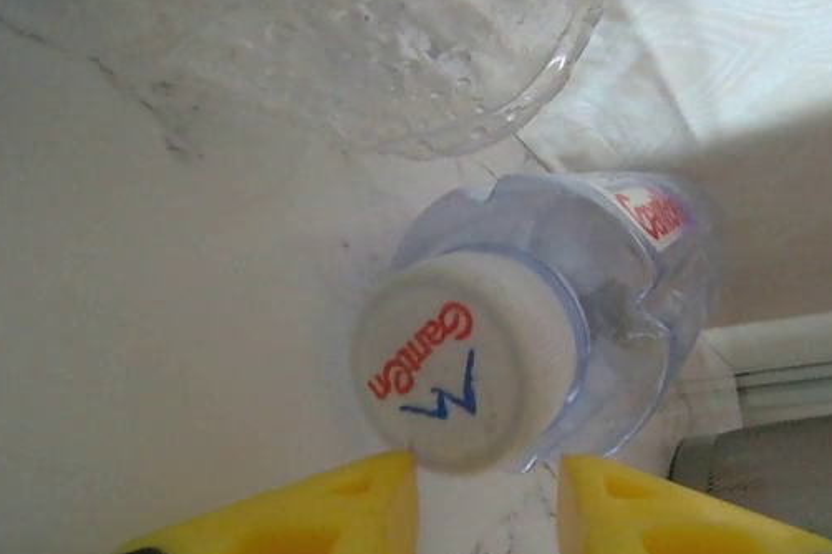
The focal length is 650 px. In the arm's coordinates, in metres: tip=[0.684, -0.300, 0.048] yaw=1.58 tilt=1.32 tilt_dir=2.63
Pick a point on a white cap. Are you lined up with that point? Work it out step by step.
White cap: pixel (463, 345)
Spot straight below the gripper: (488, 486)
Gap right in the image ≈ -0.015 m
Gap up in the image ≈ 0.016 m
Image right, in the arm's axes = (cos(yaw), sin(yaw)) = (cos(1.58), sin(1.58)) = (-0.009, 1.000)
Image up, in the arm's axes = (-sin(yaw), cos(yaw)) = (-1.000, -0.009)
Move = gap right * image right + gap up * image up = -0.015 * (-0.009, 1.000) + 0.016 * (-1.000, -0.009) = (-0.016, -0.015) m
Target = tip + move = (0.684, -0.300) + (-0.016, -0.015) = (0.668, -0.315) m
Distance to move = sqrt((-0.016)^2 + (-0.015)^2) = 0.022 m
Lined up (within 0.02 m)? 0.022 >= 0.02, so no
